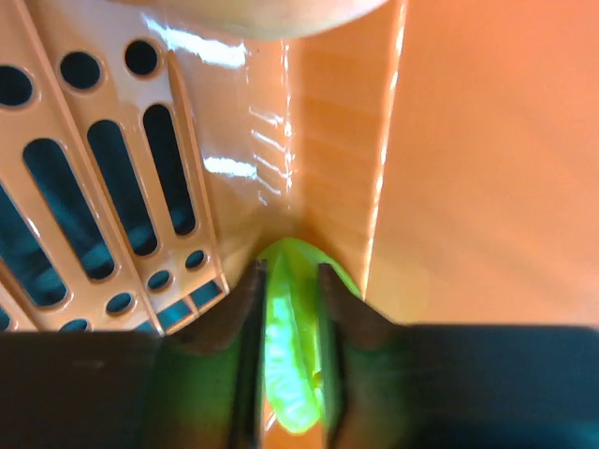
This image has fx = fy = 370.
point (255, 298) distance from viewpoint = 4 inches
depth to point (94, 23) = 3 inches
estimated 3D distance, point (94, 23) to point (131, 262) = 3 inches
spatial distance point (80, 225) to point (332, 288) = 3 inches
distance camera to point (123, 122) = 4 inches
